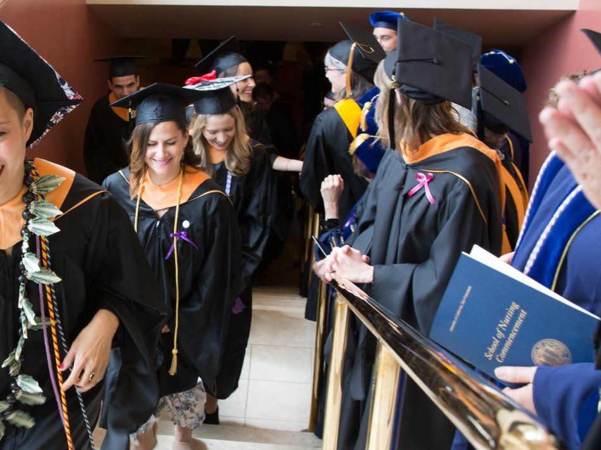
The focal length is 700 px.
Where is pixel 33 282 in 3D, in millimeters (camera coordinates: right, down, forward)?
(-797, 173, 2056)

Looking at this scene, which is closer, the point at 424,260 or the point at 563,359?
the point at 563,359

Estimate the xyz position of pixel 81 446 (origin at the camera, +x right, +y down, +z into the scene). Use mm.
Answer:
(-728, 738, 2279)

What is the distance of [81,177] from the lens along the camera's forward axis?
232cm

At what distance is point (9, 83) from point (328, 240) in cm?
213

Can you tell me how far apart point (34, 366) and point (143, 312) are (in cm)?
39

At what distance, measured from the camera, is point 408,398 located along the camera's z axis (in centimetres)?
287

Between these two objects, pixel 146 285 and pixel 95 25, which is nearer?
pixel 146 285

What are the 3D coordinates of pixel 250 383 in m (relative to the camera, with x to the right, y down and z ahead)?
(-0.37, 1.16, 5.06)

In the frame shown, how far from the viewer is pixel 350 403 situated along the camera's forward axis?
10.6 ft

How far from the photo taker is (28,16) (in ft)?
15.7

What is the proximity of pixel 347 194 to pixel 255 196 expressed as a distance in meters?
0.61

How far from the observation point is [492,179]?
2714 mm

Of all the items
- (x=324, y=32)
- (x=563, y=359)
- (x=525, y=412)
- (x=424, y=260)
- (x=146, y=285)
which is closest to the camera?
(x=525, y=412)

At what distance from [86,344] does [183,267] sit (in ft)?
4.98

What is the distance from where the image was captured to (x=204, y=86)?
12.8ft

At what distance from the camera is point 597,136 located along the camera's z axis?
766 millimetres

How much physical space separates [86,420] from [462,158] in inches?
64.6

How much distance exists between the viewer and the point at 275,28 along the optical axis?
7.37m

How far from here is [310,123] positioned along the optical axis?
30.3 feet

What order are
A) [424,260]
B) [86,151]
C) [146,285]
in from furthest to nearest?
[86,151], [424,260], [146,285]

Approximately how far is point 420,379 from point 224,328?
2545 mm

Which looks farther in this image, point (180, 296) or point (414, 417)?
point (180, 296)
